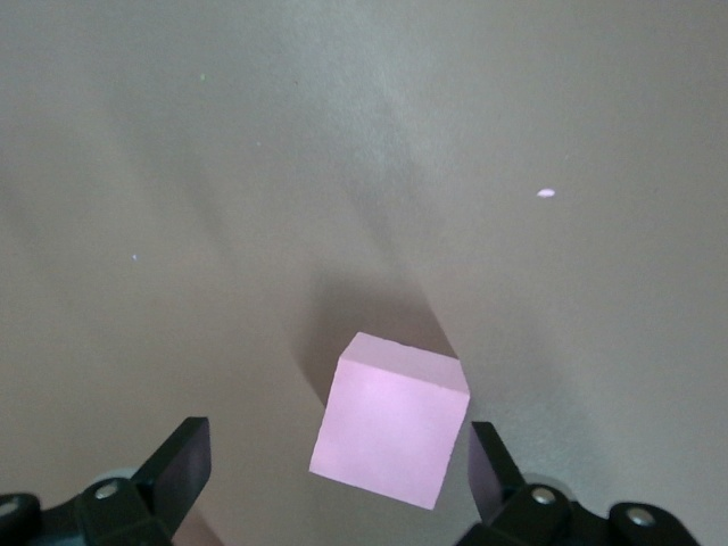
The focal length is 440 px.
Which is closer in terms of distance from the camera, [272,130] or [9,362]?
[272,130]

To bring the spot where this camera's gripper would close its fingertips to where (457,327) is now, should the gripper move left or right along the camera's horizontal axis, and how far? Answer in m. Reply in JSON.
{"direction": "right", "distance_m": 0.063}

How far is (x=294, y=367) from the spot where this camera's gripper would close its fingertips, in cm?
11.1

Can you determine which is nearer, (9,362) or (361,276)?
(361,276)

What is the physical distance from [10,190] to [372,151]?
23.1 cm

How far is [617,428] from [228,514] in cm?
24.6

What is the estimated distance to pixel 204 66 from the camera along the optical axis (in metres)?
0.256

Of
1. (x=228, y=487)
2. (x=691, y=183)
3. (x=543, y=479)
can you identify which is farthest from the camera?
(x=228, y=487)

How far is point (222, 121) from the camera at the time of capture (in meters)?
0.258

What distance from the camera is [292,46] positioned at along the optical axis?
0.817 feet

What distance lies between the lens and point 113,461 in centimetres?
28.9

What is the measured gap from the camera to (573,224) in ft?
0.797

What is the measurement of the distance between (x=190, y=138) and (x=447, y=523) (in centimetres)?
28.1

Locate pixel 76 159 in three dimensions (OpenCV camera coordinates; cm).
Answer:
(-18.0, -7.3, 27.0)

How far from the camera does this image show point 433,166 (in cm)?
24.8

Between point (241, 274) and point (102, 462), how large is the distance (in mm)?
161

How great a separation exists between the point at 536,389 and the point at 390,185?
5.69 inches

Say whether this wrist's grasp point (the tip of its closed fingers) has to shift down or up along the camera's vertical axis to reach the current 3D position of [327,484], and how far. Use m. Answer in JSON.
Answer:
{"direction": "down", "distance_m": 0.067}

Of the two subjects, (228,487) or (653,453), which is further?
(228,487)

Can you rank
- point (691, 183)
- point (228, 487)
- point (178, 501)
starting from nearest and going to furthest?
point (178, 501)
point (691, 183)
point (228, 487)

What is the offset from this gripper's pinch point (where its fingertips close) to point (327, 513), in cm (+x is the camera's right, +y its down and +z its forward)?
(-1.5, 8.7, 11.3)

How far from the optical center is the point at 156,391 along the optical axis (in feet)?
0.921

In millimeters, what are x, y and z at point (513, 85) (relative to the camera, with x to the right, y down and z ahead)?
(80, -105, 239)

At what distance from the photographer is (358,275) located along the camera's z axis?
0.259m

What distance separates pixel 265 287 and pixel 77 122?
0.154 meters

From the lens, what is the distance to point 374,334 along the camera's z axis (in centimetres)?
26.2

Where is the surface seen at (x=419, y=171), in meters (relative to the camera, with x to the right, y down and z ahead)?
(0.029, -0.060, 0.249)
